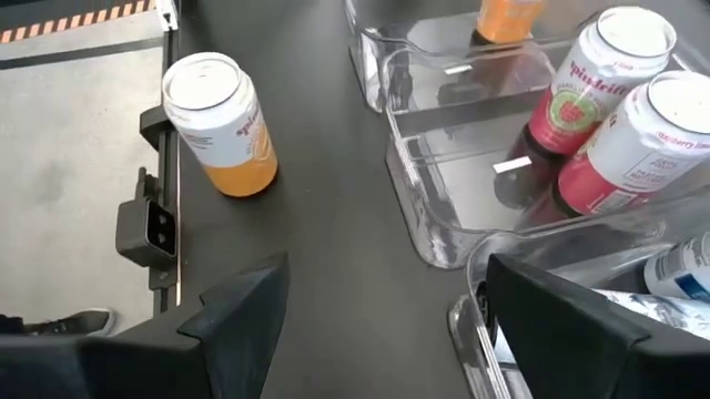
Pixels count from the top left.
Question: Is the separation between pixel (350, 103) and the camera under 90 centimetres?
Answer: yes

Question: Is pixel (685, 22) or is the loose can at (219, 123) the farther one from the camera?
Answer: pixel (685, 22)

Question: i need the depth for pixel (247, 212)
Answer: 35.1 centimetres

